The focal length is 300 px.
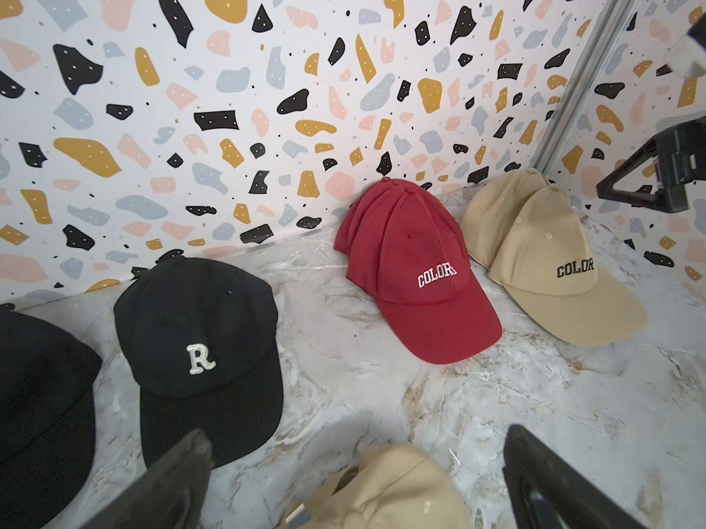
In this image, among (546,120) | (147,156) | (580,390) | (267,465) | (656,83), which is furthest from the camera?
(546,120)

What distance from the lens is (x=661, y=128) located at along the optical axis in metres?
0.51

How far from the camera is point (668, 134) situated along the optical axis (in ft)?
0.80

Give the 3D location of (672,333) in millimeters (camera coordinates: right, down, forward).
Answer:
(464, 95, 423)

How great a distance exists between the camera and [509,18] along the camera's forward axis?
1.524 feet

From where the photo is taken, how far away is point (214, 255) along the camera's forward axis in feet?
1.75

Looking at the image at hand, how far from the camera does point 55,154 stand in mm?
358

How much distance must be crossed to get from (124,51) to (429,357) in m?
0.48

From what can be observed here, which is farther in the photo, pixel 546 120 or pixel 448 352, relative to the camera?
pixel 546 120

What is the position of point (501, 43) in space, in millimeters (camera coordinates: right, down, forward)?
(238, -331, 485)

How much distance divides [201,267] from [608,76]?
761mm

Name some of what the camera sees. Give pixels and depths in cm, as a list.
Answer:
- black caps [199, 338]: 32.9 cm

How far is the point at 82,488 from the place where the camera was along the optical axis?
30.0 centimetres

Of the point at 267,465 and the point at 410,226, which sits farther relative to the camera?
the point at 410,226

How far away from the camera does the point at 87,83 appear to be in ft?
1.08

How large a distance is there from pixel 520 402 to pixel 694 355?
10.76 inches

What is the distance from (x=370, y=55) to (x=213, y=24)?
0.656 ft

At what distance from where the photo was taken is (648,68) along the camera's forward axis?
505 millimetres
